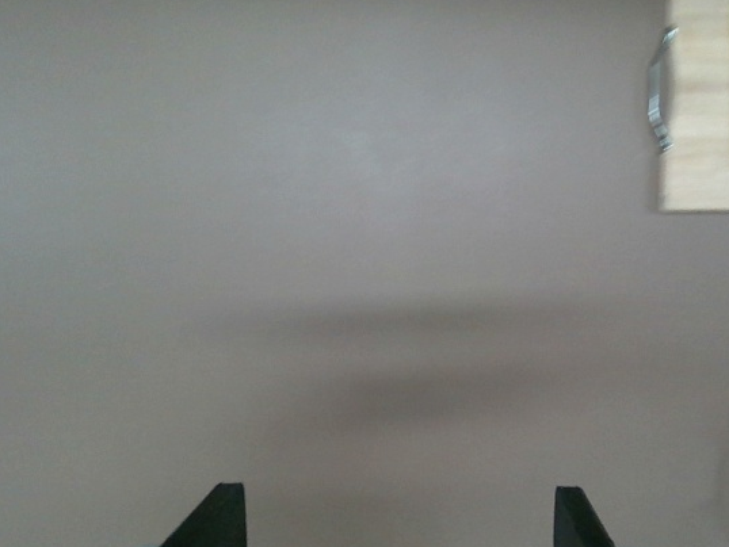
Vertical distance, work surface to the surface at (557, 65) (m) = 0.000
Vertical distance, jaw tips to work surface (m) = 0.385
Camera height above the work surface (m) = 0.538
